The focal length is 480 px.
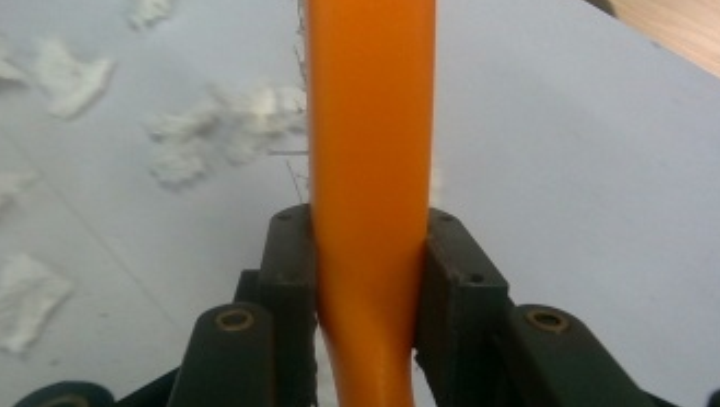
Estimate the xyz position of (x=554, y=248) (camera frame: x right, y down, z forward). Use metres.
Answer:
(0.092, 0.021, 0.233)

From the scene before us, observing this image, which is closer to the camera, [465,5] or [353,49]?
[353,49]

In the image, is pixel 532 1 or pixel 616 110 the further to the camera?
pixel 532 1

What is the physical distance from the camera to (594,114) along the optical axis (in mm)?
267

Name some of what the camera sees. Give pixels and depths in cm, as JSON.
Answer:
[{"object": "brush", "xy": [366, 121], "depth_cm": 8.2}]

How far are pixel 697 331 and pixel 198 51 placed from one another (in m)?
0.284

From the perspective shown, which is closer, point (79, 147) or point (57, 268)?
point (57, 268)

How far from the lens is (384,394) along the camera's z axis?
0.090 m

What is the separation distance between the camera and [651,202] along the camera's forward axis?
0.248 meters

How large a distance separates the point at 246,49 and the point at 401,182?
21.5 cm

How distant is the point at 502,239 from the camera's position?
0.232 meters

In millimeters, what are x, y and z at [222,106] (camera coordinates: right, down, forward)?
(-74, -52, 250)

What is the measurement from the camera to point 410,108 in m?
0.082

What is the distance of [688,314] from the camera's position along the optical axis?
0.224 meters

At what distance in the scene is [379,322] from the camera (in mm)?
89

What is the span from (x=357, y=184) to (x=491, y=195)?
0.170 meters

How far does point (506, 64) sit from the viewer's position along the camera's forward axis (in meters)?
0.277

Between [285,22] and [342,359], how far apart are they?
235 mm
